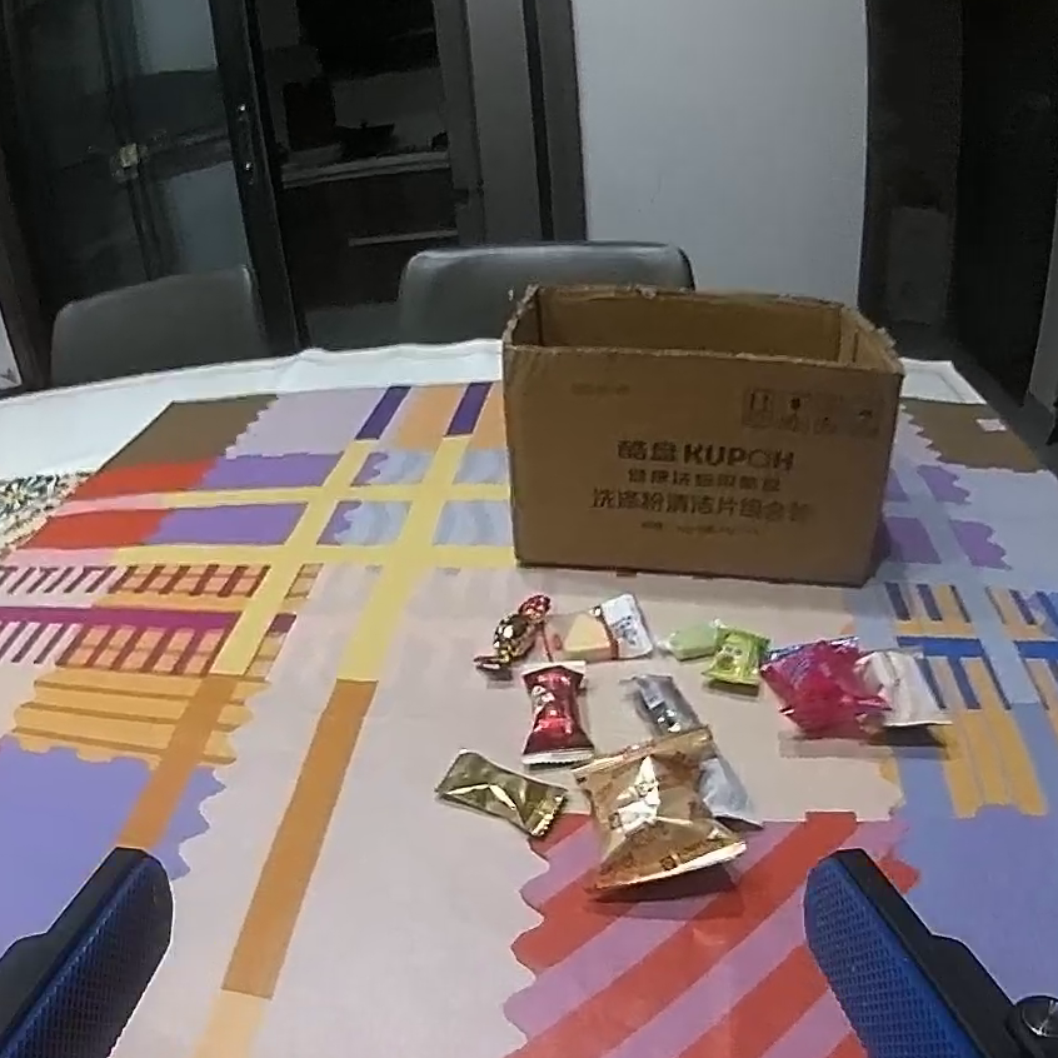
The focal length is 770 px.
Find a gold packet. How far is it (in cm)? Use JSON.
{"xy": [472, 782], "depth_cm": 36.5}
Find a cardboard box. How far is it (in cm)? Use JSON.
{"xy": [680, 432], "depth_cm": 41.6}
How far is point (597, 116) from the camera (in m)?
1.268
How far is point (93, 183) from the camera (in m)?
1.555
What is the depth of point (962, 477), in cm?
56.5
